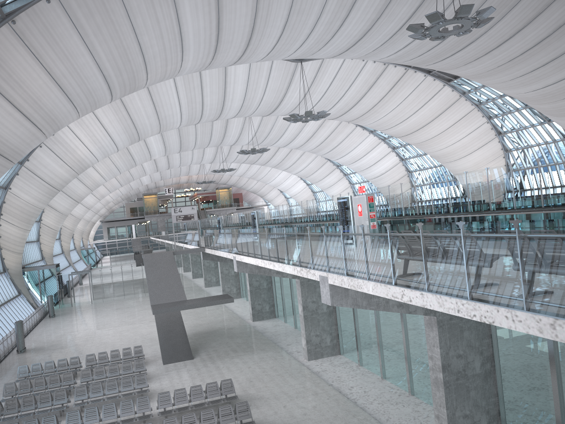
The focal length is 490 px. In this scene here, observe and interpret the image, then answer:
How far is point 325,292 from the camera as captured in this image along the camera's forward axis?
11.5 metres

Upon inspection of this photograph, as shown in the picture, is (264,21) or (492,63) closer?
(264,21)

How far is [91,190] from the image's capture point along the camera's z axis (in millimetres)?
60374

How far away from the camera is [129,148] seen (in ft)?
189

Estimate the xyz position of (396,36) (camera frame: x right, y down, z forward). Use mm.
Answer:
(7252, -11131, 30992)

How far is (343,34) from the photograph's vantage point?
2982 centimetres

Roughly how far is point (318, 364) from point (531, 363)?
10.9 meters

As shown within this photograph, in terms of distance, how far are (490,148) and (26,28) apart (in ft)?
150

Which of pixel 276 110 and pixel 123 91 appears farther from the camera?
pixel 276 110

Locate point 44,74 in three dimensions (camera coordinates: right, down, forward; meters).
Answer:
(-10.71, -6.18, 22.07)

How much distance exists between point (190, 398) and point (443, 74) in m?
38.1

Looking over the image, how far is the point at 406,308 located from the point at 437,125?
140 ft

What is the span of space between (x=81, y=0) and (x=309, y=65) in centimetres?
2477

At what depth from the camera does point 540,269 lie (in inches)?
211

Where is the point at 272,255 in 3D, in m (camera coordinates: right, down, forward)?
(-0.32, 1.38, 15.37)

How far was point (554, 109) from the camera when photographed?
3881 centimetres

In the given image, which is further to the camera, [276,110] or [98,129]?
[276,110]

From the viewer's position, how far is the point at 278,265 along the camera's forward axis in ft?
48.8

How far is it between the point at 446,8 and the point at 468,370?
76.4 ft

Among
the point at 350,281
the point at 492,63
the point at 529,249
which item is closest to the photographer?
the point at 529,249

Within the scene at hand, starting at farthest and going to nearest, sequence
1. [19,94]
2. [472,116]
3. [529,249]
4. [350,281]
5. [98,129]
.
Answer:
1. [472,116]
2. [98,129]
3. [19,94]
4. [350,281]
5. [529,249]

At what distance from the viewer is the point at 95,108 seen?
2774cm

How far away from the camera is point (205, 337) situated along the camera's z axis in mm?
27793
